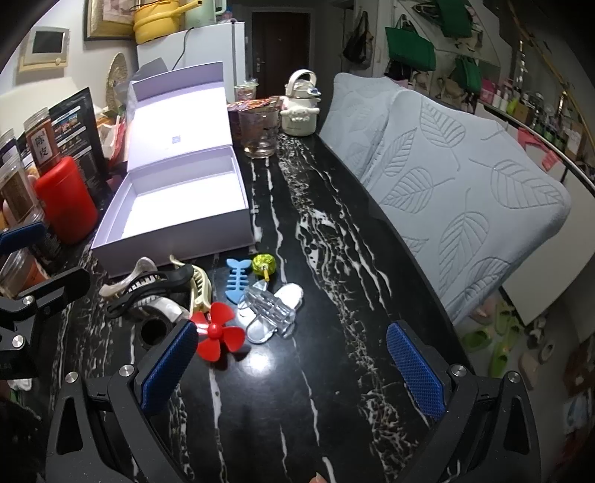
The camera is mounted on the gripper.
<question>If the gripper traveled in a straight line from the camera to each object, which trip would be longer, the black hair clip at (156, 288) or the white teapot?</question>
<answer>the white teapot</answer>
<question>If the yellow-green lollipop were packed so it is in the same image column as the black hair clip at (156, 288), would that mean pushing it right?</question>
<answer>no</answer>
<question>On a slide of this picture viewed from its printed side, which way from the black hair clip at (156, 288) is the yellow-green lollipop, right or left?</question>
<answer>right</answer>
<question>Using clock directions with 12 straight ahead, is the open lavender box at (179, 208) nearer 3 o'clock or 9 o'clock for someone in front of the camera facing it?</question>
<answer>3 o'clock</answer>
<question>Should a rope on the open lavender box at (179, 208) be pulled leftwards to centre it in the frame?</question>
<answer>no</answer>
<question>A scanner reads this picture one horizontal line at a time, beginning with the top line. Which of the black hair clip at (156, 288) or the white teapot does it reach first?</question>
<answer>the white teapot</answer>
